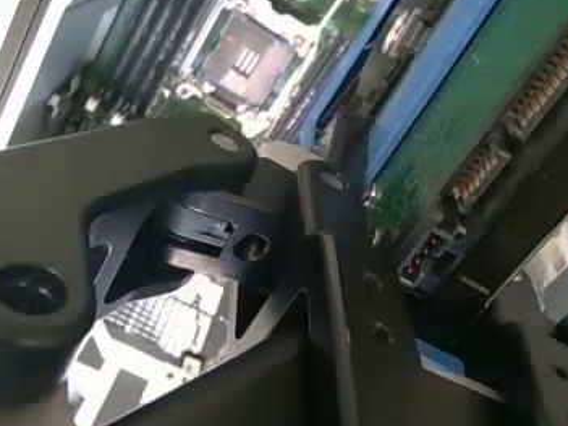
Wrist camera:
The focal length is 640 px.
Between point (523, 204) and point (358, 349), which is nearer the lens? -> Point (358, 349)
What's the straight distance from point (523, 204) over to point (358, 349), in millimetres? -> 42 mm
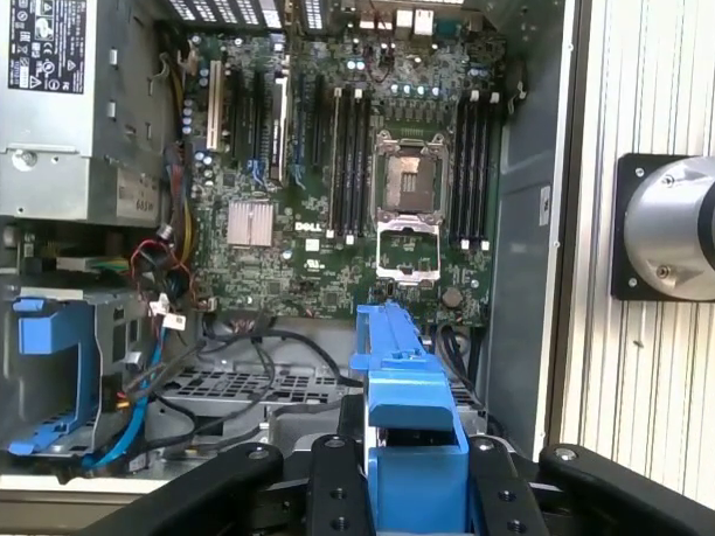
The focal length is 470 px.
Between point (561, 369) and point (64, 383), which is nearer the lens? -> Point (561, 369)
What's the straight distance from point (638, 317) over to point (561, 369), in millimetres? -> 252 mm
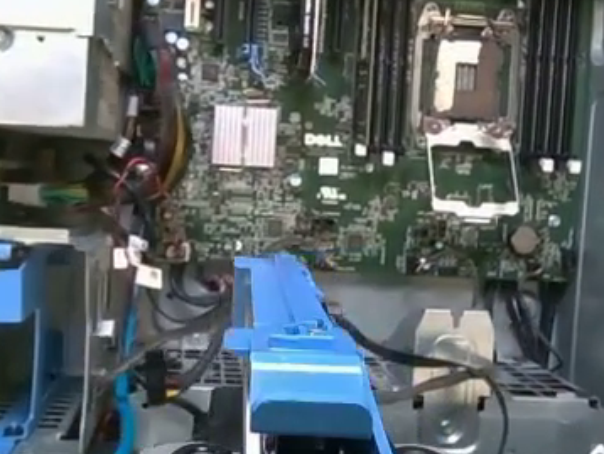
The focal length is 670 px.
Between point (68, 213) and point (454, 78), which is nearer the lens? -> Point (68, 213)
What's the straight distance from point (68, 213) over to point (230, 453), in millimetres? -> 313 mm
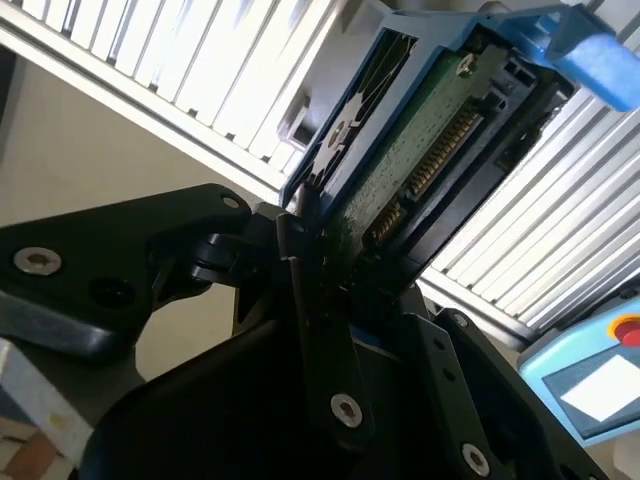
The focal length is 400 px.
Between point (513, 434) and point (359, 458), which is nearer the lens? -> Point (359, 458)
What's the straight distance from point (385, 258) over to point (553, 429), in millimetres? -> 55 mm
